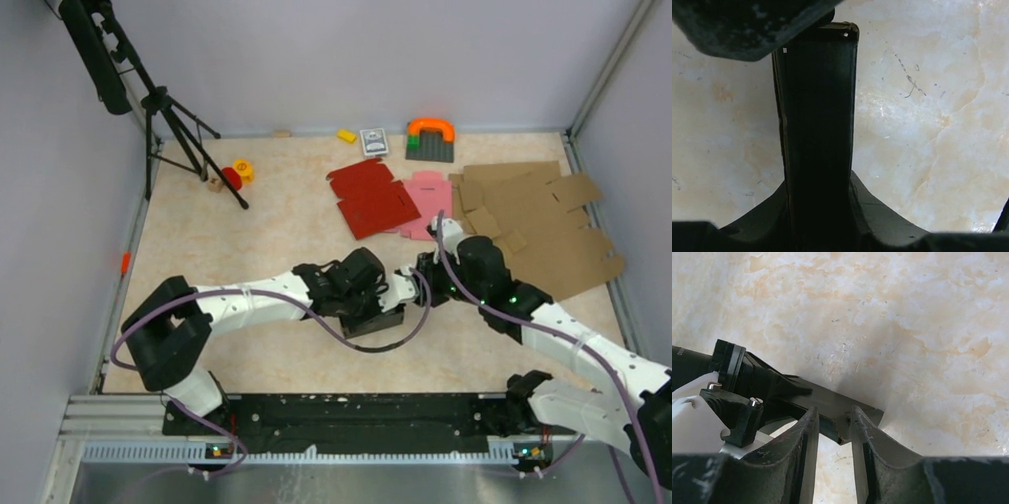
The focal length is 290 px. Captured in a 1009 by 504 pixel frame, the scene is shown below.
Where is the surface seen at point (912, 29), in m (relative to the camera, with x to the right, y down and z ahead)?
(0.043, -0.058, 0.175)

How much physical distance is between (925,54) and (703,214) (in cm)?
18.5

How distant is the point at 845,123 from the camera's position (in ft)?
0.33

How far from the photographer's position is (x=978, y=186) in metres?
0.20

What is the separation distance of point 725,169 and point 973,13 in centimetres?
18.5

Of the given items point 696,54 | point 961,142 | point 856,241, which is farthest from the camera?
point 961,142

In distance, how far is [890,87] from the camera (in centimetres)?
18.3

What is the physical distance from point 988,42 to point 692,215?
0.23 metres

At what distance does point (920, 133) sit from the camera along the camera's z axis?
0.626ft

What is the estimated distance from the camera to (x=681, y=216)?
0.641 feet

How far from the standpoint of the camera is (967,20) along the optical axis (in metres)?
0.18

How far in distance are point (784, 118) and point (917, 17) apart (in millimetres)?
118

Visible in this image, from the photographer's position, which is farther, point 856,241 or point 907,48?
point 907,48

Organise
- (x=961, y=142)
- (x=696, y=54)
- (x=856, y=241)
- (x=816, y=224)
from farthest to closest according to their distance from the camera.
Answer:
(x=961, y=142) → (x=696, y=54) → (x=816, y=224) → (x=856, y=241)

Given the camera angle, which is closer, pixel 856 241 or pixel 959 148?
pixel 856 241

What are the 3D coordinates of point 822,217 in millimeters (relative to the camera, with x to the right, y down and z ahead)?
(-7, 36, 109)

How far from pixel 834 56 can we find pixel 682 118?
13.4cm

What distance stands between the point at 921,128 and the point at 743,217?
13.8 cm

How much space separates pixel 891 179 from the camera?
0.20 m

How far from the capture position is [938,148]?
0.19 m

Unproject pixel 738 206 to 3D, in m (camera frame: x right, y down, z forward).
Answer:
(-0.073, 0.057, 0.196)

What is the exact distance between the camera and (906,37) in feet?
0.58

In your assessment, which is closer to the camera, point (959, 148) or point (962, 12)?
point (962, 12)
